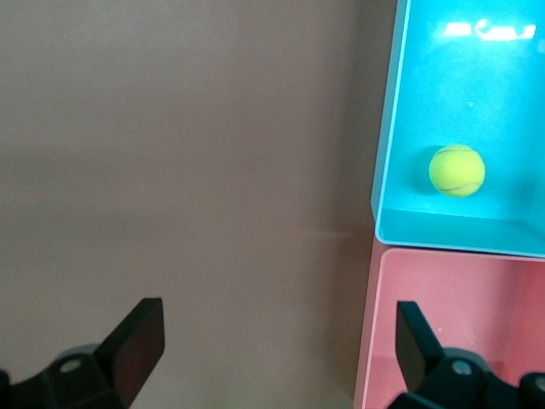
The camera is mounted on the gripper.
sideways offset the yellow-green tennis ball at pixel <457, 171> vs gripper
[a] 192 mm to the right
[b] 192 mm to the left

[a] 192 mm to the right

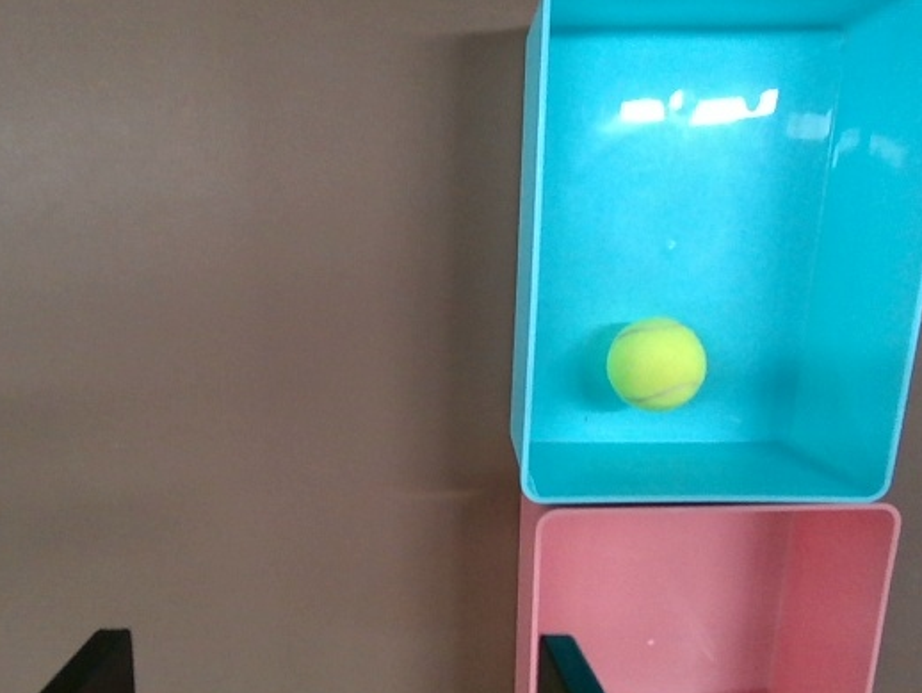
sideways offset the yellow-green tennis ball at pixel <657, 358> vs gripper
[a] 198 mm to the right
[b] 198 mm to the left

[a] 198 mm to the right

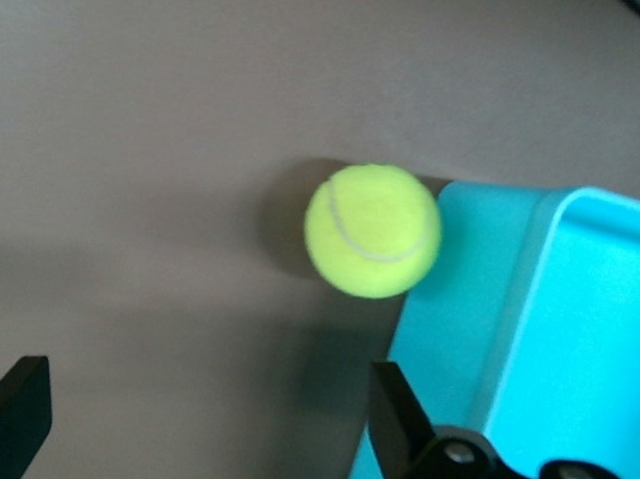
sideways offset the yellow-green tennis ball at pixel <373, 217> vs gripper
[a] 69 mm to the right
[b] 69 mm to the left

[a] 69 mm to the right

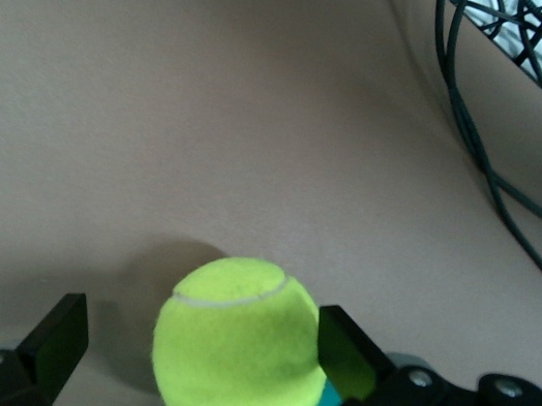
sideways offset the yellow-green tennis ball at pixel <235, 334> vs gripper
I need it in millimetres.

11 mm to the right.

